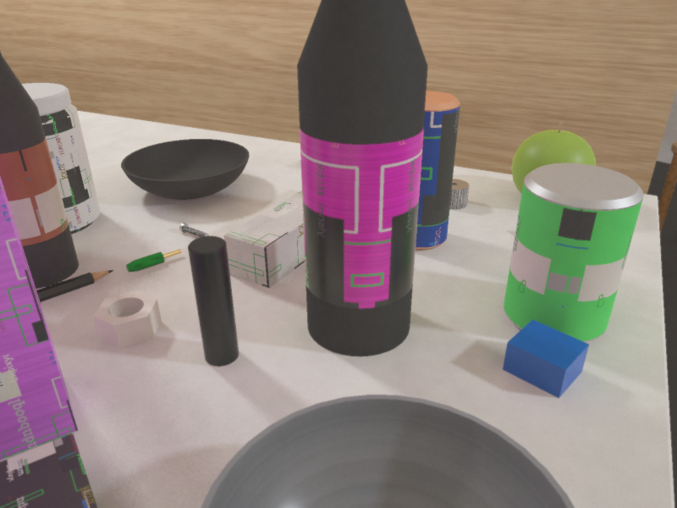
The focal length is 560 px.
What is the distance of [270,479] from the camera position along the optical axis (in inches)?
10.42

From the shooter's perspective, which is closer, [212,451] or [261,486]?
[261,486]

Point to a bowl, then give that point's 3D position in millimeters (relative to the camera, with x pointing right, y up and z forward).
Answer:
[186,167], at (-184, 105, 684)

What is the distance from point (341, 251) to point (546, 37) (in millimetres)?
629

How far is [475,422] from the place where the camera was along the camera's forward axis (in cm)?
26.9

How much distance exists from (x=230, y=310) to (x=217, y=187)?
0.268 m

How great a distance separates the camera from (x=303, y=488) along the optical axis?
0.894ft

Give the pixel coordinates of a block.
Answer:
[545, 357]

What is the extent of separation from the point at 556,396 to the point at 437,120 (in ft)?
0.753

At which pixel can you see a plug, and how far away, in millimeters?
(150, 261), 489 millimeters

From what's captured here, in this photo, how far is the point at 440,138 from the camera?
18.28 inches

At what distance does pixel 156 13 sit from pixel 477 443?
1060 mm

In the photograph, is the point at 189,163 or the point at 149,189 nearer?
the point at 149,189

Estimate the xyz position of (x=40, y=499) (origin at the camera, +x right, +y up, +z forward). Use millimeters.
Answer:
(-135, -111, 255)

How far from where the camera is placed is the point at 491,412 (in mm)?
340

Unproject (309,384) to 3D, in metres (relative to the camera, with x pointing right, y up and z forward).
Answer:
(-0.019, -0.084, 0.363)

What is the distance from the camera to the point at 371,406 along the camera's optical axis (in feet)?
0.933

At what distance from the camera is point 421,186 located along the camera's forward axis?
1.588 ft

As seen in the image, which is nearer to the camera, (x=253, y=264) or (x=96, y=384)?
(x=96, y=384)

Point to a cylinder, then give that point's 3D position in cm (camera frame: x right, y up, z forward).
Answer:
(214,299), at (-7.7, -2.8, 35.2)

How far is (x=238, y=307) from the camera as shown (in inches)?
17.29
